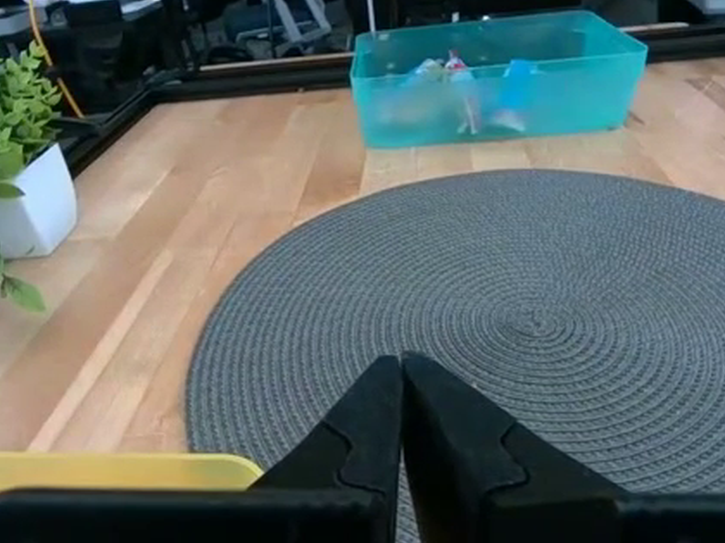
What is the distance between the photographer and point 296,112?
0.644 meters

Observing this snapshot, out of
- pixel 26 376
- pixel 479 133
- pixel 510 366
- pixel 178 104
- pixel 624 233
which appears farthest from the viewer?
pixel 178 104

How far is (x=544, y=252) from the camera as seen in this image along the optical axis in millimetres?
360

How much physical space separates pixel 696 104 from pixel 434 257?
36.1 centimetres

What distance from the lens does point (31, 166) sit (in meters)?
0.391

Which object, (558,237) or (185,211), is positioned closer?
(558,237)

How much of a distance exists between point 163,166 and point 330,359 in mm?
348

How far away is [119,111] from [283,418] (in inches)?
21.36

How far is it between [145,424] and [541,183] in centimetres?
32.9

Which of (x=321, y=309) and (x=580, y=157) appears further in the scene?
(x=580, y=157)

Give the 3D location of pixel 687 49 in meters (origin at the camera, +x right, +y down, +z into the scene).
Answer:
(0.376, -0.257, 0.654)

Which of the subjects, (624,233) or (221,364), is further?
(624,233)

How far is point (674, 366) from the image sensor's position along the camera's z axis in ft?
0.884

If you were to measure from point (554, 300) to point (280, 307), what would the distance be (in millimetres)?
160

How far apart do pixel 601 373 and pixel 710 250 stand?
0.136 meters

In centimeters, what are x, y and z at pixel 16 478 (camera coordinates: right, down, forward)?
(-11.8, 7.1, 18.4)

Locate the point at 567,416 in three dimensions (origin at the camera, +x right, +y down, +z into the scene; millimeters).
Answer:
(92, 65, 251)

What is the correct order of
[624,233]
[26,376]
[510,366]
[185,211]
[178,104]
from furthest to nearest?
[178,104] → [185,211] → [624,233] → [26,376] → [510,366]

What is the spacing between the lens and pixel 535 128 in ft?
1.684

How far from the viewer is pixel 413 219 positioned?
41.1 cm

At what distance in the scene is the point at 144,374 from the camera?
30.0cm

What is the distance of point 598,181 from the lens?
1.409ft

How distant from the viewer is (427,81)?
1.611 ft
